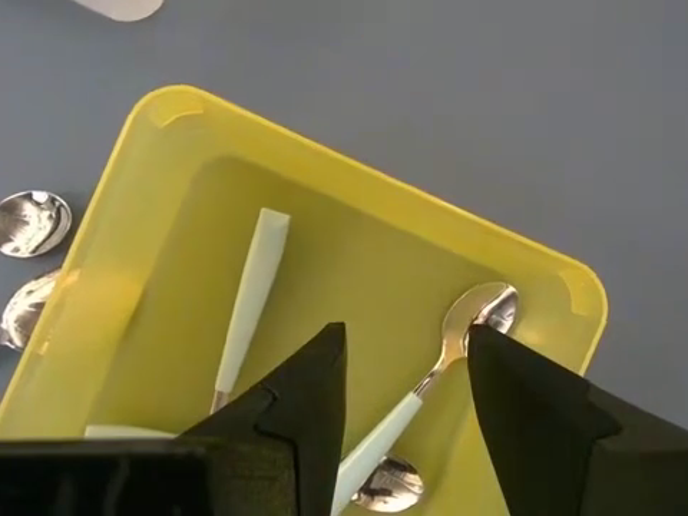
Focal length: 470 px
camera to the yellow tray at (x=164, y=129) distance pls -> About 17.6 centimeters.
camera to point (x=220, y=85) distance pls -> About 22.7 centimeters.
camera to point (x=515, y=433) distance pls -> About 7.9 centimeters.
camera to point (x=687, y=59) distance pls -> About 23.3 centimeters.
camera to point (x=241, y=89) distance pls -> About 22.7 centimeters.
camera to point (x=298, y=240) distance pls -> About 22.5 centimeters.
